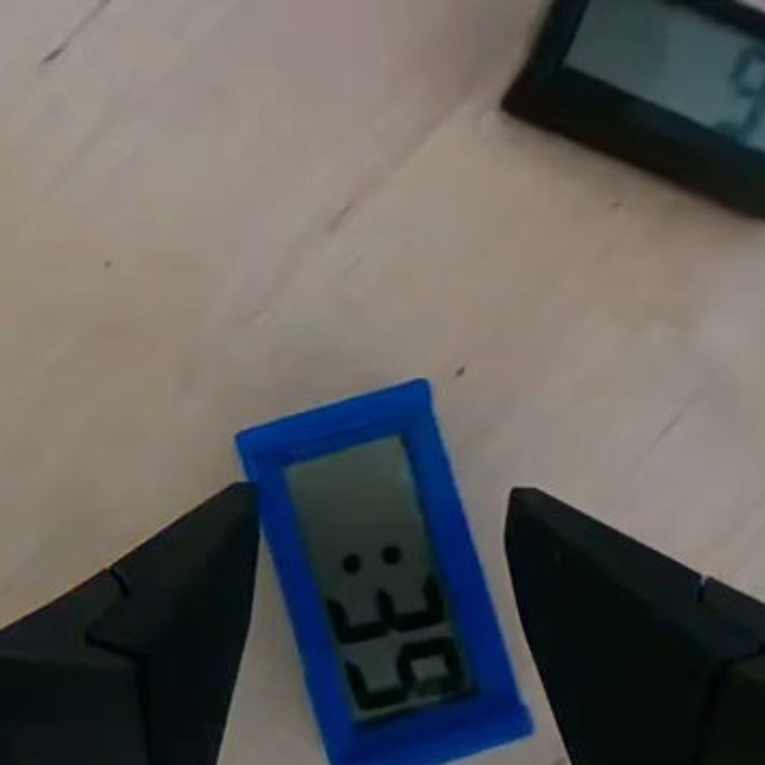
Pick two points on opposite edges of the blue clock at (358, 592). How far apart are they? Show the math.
Physical span ≈ 3.3 cm
Edges: (289, 614), (475, 556)
Apparent span = √((475 − 289)² + (614 − 556)²) = 195 px
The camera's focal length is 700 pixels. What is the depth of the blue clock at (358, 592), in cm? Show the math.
Distance = focal length × physical span / apparent span = 700 × 3.3 / 195 = 11.8 cm
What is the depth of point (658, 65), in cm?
13.2
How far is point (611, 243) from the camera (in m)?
0.14
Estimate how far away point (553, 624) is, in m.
0.09
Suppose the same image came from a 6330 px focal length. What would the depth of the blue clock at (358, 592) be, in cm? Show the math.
Distance = focal length × physical span / apparent span = 6330 × 3.3 / 195 = 107.1 cm
